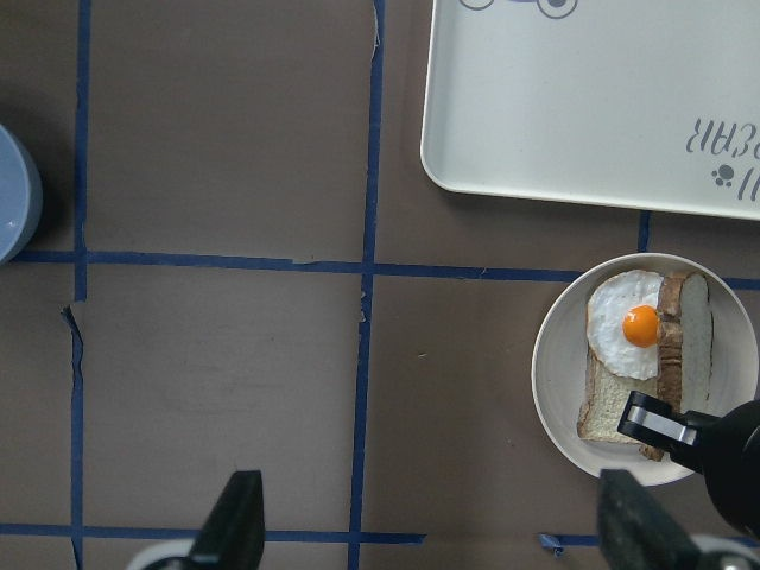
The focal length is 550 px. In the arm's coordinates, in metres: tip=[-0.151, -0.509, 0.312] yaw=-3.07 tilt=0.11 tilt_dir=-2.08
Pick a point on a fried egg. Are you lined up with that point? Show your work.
Fried egg: pixel (621, 317)
Going straight down, the gripper lands at: (378, 346)
Offset right in the image ≈ 0.199 m
Offset up in the image ≈ 0.023 m
Image right, in the arm's axes = (cos(yaw), sin(yaw)) = (cos(-3.07), sin(-3.07)) = (-0.997, -0.072)
Image up, in the arm's axes = (-sin(yaw), cos(yaw)) = (0.072, -0.997)
Move = offset right * image right + offset up * image up = 0.199 * (-0.997, -0.072) + 0.023 * (0.072, -0.997) = (-0.197, -0.037) m
New position = tip + move = (-0.151, -0.509) + (-0.197, -0.037) = (-0.348, -0.546) m
Distance to move = sqrt((-0.197)^2 + (-0.037)^2) = 0.200 m
Lined up (within 0.02 m)? 0.200 >= 0.02, so no
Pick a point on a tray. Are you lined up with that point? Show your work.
Tray: pixel (589, 101)
Going straight down, the gripper lands at: (378, 346)
Offset right in the image ≈ 0.183 m
Offset up in the image ≈ 0.207 m
Image right, in the arm's axes = (cos(yaw), sin(yaw)) = (cos(-3.07), sin(-3.07)) = (-0.997, -0.072)
Image up, in the arm's axes = (-sin(yaw), cos(yaw)) = (0.072, -0.997)
Move = offset right * image right + offset up * image up = 0.183 * (-0.997, -0.072) + 0.207 * (0.072, -0.997) = (-0.168, -0.220) m
New position = tip + move = (-0.151, -0.509) + (-0.168, -0.220) = (-0.319, -0.729) m
Distance to move = sqrt((-0.168)^2 + (-0.220)^2) = 0.277 m
Lined up (within 0.02 m)? 0.277 >= 0.02, so no
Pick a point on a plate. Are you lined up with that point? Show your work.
Plate: pixel (561, 349)
Going straight down, the gripper lands at: (378, 346)
Offset right in the image ≈ 0.158 m
Offset up in the image ≈ -0.006 m
Image right, in the arm's axes = (cos(yaw), sin(yaw)) = (cos(-3.07), sin(-3.07)) = (-0.997, -0.072)
Image up, in the arm's axes = (-sin(yaw), cos(yaw)) = (0.072, -0.997)
Move = offset right * image right + offset up * image up = 0.158 * (-0.997, -0.072) + (-0.006) * (0.072, -0.997) = (-0.158, -0.005) m
New position = tip + move = (-0.151, -0.509) + (-0.158, -0.005) = (-0.309, -0.514) m
Distance to move = sqrt((-0.158)^2 + (-0.005)^2) = 0.158 m
Lined up (within 0.02 m)? 0.158 >= 0.02, so no
